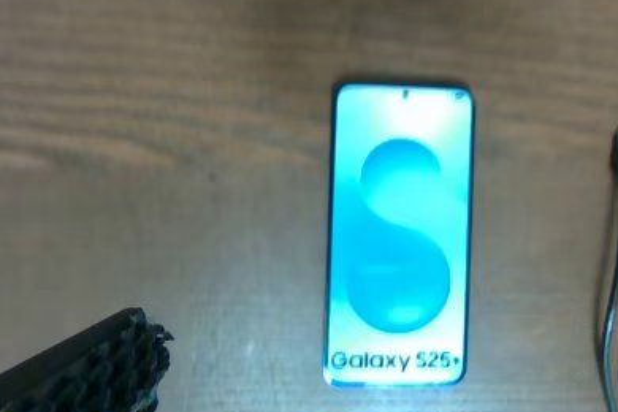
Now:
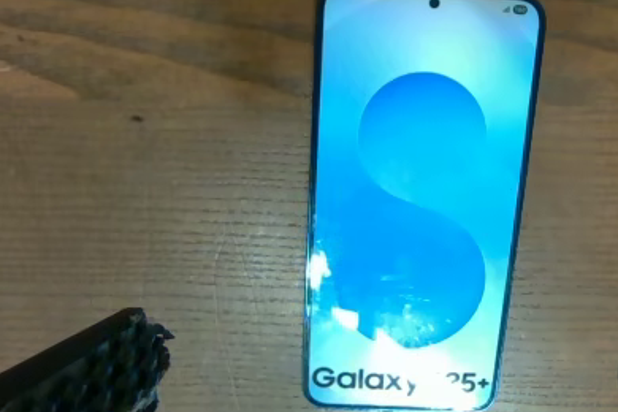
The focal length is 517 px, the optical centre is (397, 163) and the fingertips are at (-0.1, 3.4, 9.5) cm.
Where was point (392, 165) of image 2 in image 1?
[383, 199]
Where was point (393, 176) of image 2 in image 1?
[385, 207]
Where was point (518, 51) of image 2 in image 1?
[460, 123]
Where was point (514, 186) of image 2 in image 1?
[464, 211]
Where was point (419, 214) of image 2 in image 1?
[403, 232]
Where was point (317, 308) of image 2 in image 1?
[334, 303]
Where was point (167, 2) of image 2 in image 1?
[236, 101]
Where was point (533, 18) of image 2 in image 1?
[467, 100]
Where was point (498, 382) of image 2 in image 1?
[467, 360]
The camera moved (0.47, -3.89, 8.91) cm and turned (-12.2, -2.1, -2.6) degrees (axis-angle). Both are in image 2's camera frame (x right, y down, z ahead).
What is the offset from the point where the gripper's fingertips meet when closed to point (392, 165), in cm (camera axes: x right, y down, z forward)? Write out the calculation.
In image 1: (383, 199)
Lens distortion: small
Without the rotation = (383, 199) rotated by (12.2, 2.1, 2.6) degrees = (403, 88)
Parallax in y = 88 − 165 = -77 px
Pixels from centre = 88 − 163 = -75 px
Depth = (focal length × move down − pixels from centre × move ahead) / parallax = (517 × (-3.89) − (-75) × 8.91) / (-77) = (-2011.13 − (-668.25)) / (-77) = -1342.88 / (-77) = 17.4 cm
Right of the camera = (x − centre x) × depth / focal length = (392 − 397) × 17.4 / 517 = -0.2 cm
Down from the camera = (y − centre y) × depth / focal length = (165 − 163) × 17.4 / 517 = 0.1 cm
From the fingertips = (right, down, depth) − fingertips = (-0.2, 0.1, 17.4) − (-0.1, 3.4, 9.5) = (-0.1, -3.3, 7.9) cm
Would closing now pinch that exact spot? no
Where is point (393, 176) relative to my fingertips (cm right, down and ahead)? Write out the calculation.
In image 1: (385, 207)
Lens distortion: small
Without the rotation = (385, 207) rotated by (12.2, 2.1, 2.6) degrees = (405, 96)
Parallax in y = 96 − 176 = -80 px
Pixels from centre = 96 − 163 = -67 px
Depth = (focal length × move down − pixels from centre × move ahead) / parallax = (517 × (-3.89) − (-67) × 8.91) / (-80) = (-2011.13 − (-596.97)) / (-80) = -1414.16 / (-80) = 17.7 cm
Right of the camera = (x − centre x) × depth / focal length = (393 − 397) × 17.7 / 517 = -0.1 cm
Down from the camera = (y − centre y) × depth / focal length = (176 − 163) × 17.7 / 517 = 0.4 cm
From the fingertips = (right, down, depth) − fingertips = (-0.1, 0.4, 17.7) − (-0.1, 3.4, 9.5) = (0.0, -3.0, 8.2) cm
Would closing now pinch that exact spot? no
